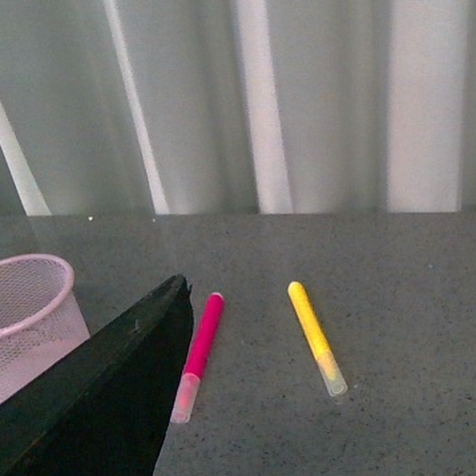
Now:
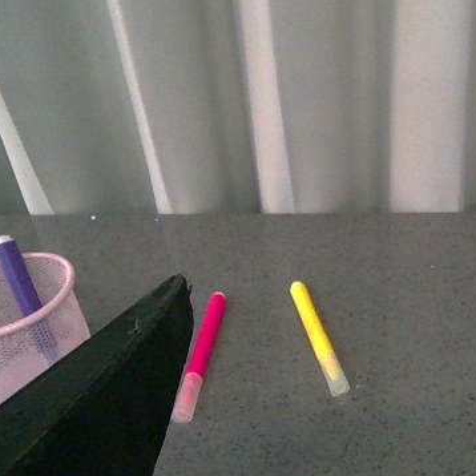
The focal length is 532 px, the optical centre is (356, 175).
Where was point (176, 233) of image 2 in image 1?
[173, 233]
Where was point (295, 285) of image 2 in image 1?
[293, 285]
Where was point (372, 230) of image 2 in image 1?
[370, 230]
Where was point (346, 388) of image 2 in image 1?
[343, 389]
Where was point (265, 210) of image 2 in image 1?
[262, 211]
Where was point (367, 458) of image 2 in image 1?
[365, 458]
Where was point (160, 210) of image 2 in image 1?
[157, 211]
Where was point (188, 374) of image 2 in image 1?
[186, 374]
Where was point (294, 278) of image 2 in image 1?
[292, 278]
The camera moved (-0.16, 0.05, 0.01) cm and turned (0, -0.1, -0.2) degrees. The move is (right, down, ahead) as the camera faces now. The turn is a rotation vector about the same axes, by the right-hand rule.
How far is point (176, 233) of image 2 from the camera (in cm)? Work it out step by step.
Same point in image 1: (173, 233)
Lens distortion: small
Without the rotation = (173, 233) rotated by (0, 0.1, 0.2) degrees = (174, 232)
Disparity in x = 174 - 176 = -2 px, too small to triangulate
Depth by eye ~ 62.8 cm
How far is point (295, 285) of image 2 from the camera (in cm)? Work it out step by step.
Same point in image 1: (293, 285)
Lens distortion: small
Without the rotation = (293, 285) rotated by (0, 0.1, 0.2) degrees = (294, 285)
Disparity in x = 294 - 295 = -1 px, too small to triangulate
Depth by eye ~ 51.9 cm
